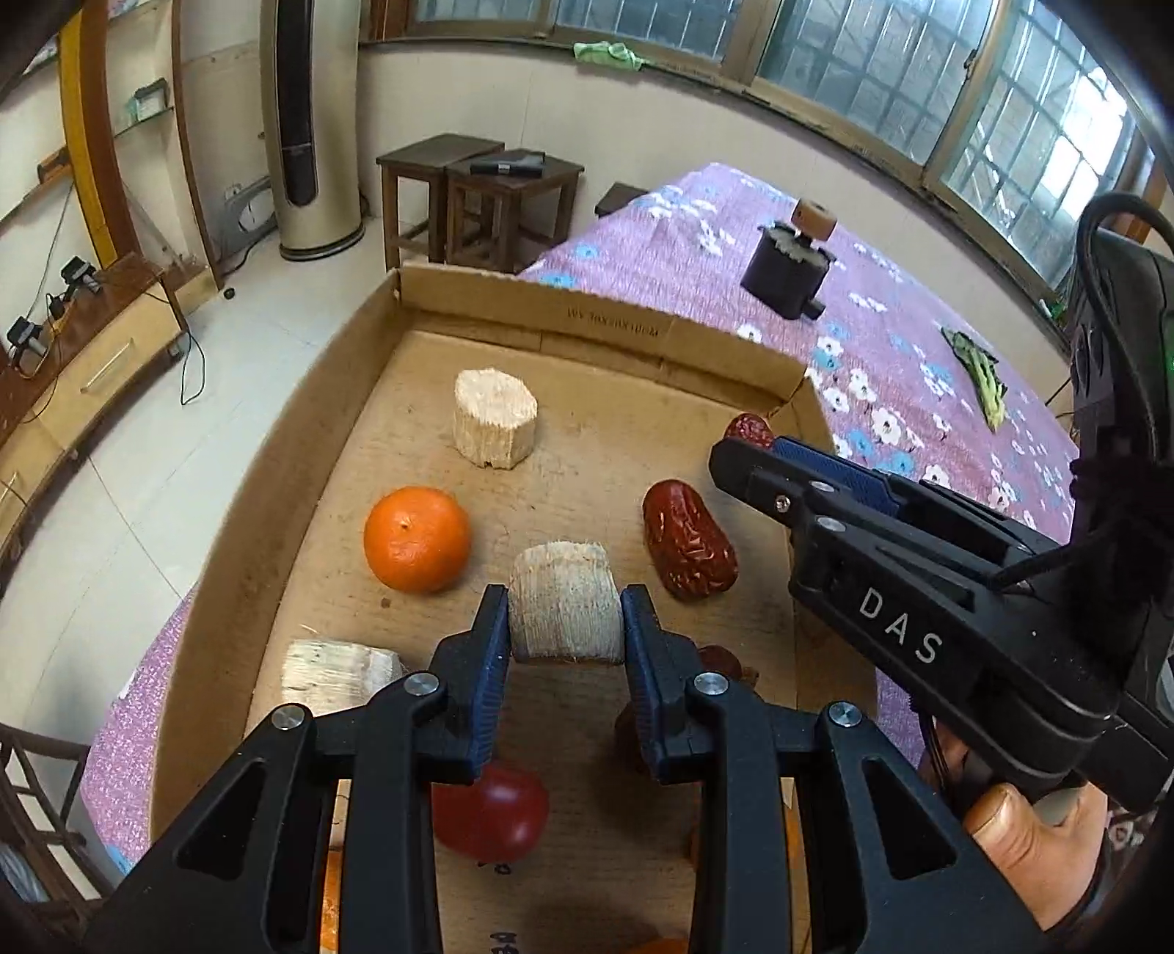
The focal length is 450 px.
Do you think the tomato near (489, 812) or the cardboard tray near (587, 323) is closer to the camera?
tomato
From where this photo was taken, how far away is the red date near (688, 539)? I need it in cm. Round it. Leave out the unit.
14
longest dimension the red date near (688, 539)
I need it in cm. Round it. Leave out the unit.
4
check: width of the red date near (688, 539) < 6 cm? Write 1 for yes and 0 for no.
1
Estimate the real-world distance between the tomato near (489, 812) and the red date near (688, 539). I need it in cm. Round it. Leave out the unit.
10
